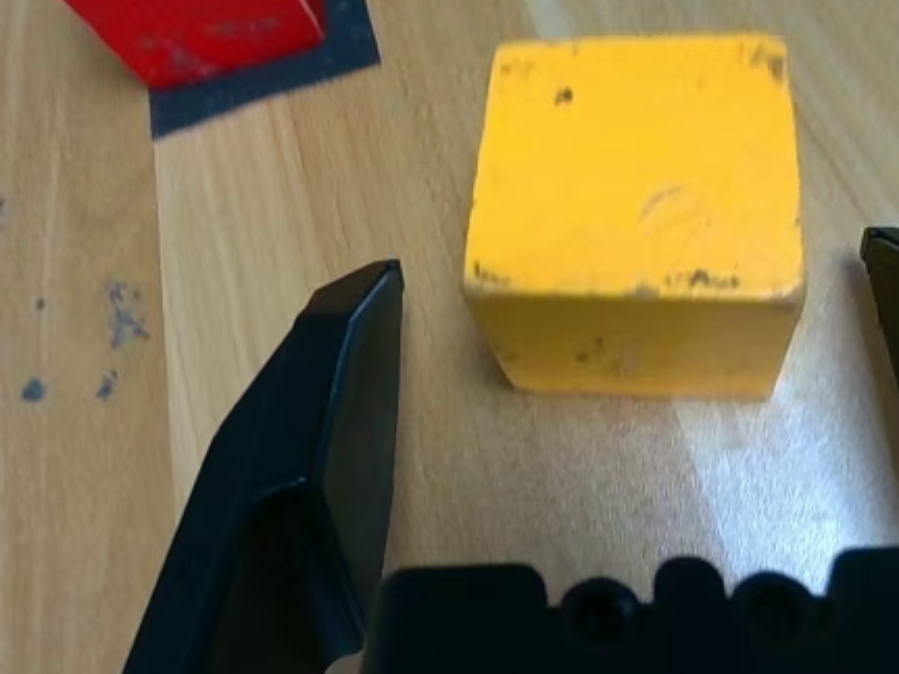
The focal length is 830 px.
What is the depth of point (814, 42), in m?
0.157
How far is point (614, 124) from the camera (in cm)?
10.7
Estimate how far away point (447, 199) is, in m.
0.151
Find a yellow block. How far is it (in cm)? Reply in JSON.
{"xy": [633, 255], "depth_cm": 9.8}
